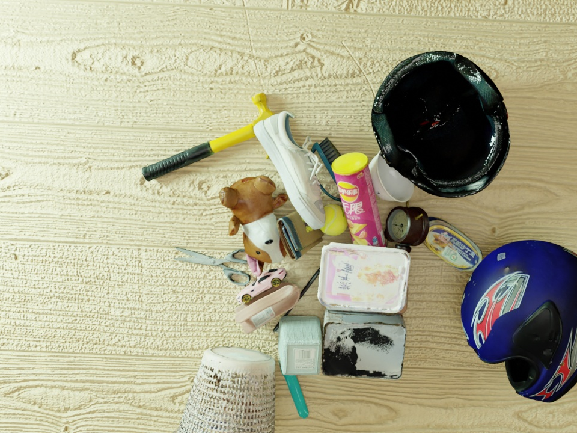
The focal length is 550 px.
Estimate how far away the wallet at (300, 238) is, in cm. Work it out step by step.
Edge pixels: (278, 218), (305, 253)
Physical size across the view: about 9.0 cm
Apparent size = sqrt((305 - 278)^2 + (253 - 218)^2) = 44 px
Distance from the camera = focal length * physical size / apparent size = 550 * 9.0 / 44 = 112.5 cm
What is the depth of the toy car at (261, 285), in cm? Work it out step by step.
Edge pixels: (236, 300), (286, 271)
Physical size across the view: about 12.2 cm
Apparent size = sqrt((286 - 236)^2 + (300 - 271)^2) = 58 px
Distance from the camera = focal length * physical size / apparent size = 550 * 12.2 / 58 = 115.7 cm
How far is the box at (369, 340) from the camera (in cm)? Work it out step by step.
Edge pixels: (323, 342), (405, 342)
Physical size across the view: about 17.5 cm
Apparent size = 405 - 323 = 82 px
Distance from the camera = focal length * physical size / apparent size = 550 * 17.5 / 82 = 117.4 cm
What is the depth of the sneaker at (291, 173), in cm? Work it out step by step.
Edge pixels: (267, 118), (323, 226)
Physical size across the view: about 24.0 cm
Apparent size = sqrt((323 - 267)^2 + (226 - 118)^2) = 122 px
Distance from the camera = focal length * physical size / apparent size = 550 * 24.0 / 122 = 108.2 cm
